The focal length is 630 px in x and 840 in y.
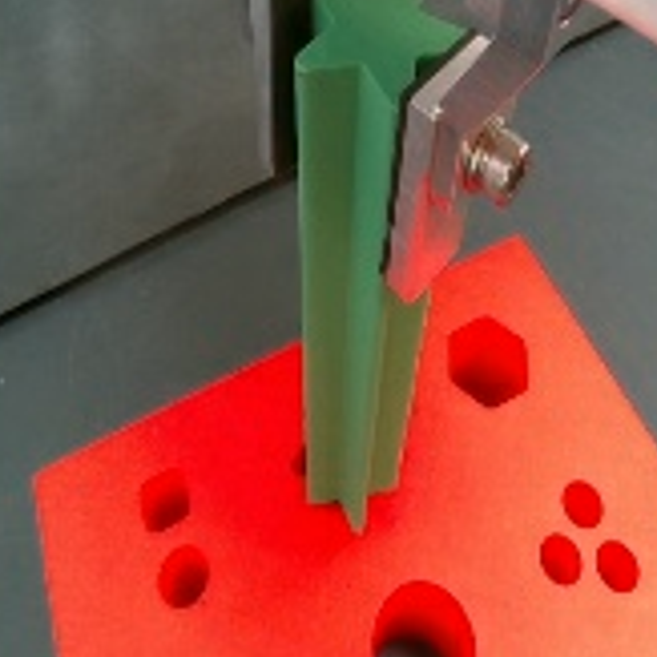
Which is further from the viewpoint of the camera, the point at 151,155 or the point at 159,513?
the point at 151,155

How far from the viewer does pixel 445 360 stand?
0.897 ft

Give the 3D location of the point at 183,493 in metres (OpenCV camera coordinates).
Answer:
(-0.060, 0.051, 0.260)

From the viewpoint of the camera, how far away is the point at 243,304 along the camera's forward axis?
353 millimetres

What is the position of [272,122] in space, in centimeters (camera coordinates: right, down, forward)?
(-1.3, -3.4, 13.9)

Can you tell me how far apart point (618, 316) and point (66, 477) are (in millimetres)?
283

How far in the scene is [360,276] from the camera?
15.4 cm

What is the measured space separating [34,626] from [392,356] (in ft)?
0.65

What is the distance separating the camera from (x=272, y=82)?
135 millimetres

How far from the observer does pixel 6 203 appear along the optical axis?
0.34 meters

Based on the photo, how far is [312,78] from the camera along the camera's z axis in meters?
0.12

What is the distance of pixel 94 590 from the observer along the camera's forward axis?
23.0 centimetres

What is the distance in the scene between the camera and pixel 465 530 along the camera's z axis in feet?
0.78

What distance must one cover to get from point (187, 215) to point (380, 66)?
27.1cm

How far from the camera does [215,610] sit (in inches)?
8.90

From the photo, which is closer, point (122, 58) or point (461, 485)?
point (461, 485)

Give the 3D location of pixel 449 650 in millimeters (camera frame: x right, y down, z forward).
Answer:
(47, 94, 245)

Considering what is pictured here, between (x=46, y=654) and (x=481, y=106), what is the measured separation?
0.26 m

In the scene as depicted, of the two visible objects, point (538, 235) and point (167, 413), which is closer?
point (167, 413)

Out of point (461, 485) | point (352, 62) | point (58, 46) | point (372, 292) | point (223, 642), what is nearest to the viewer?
point (352, 62)

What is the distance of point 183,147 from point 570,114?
25.2 centimetres

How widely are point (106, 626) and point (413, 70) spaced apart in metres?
0.18

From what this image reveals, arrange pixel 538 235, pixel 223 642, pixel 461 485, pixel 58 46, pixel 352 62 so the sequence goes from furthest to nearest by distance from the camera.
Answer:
pixel 538 235
pixel 58 46
pixel 461 485
pixel 223 642
pixel 352 62
